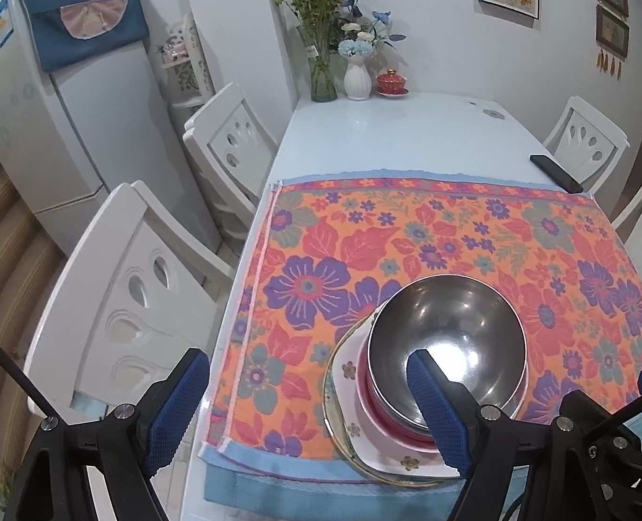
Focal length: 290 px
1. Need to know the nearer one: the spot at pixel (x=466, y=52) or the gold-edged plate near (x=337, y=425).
the gold-edged plate near (x=337, y=425)
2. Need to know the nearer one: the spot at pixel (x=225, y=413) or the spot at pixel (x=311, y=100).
the spot at pixel (x=225, y=413)
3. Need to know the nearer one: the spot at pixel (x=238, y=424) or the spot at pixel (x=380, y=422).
the spot at pixel (x=380, y=422)
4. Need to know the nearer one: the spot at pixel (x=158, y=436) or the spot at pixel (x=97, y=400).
the spot at pixel (x=158, y=436)
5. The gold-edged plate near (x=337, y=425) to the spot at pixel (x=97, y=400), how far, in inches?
approx. 10.6 in
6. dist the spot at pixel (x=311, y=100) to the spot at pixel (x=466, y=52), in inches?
approx. 24.8 in
